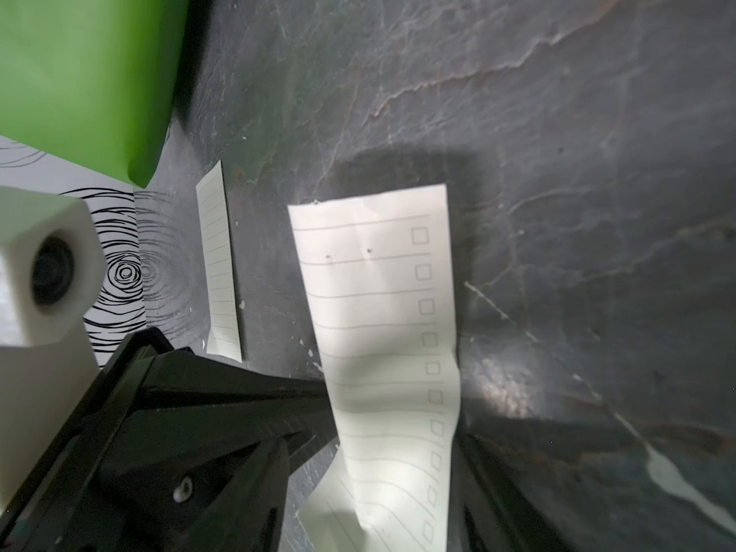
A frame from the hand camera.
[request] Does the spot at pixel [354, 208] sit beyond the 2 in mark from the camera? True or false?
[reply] true
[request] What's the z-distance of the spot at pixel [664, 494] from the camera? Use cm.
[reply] I'd estimate 6.3 cm.
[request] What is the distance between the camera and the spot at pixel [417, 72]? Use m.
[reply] The camera is 0.096 m from the spot at pixel [417, 72].
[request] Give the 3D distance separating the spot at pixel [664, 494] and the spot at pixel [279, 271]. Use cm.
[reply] roughly 16.3 cm
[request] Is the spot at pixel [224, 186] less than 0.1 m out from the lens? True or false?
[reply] false
